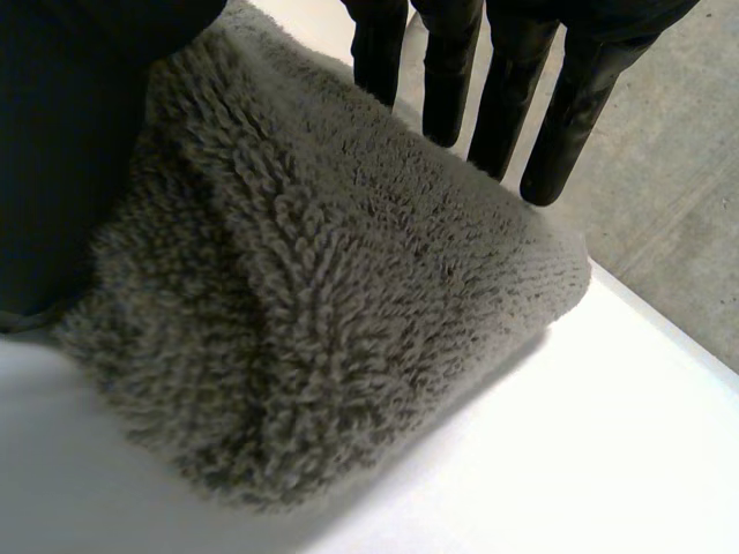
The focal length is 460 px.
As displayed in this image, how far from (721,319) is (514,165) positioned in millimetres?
348

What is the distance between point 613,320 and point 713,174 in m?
0.365

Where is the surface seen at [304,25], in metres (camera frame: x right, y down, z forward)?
(-0.098, -0.394, 0.720)

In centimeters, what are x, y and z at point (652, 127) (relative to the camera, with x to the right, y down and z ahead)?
(38.4, -19.5, 60.2)

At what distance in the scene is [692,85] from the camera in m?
0.575

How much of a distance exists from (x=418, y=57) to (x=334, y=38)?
0.172m

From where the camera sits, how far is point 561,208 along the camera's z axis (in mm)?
676

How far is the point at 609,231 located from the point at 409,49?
50.2 cm

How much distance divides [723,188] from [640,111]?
146 millimetres

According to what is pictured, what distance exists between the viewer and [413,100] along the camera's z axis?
851mm

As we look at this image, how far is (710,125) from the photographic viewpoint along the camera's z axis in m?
0.562

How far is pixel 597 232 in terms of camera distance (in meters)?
0.644

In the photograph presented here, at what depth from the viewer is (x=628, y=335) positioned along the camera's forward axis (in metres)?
0.332

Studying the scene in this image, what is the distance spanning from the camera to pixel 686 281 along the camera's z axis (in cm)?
57.6

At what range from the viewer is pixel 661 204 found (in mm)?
595

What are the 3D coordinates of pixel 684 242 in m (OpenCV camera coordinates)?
(0.409, -0.039, 0.578)

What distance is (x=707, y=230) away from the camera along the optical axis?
56.3 cm
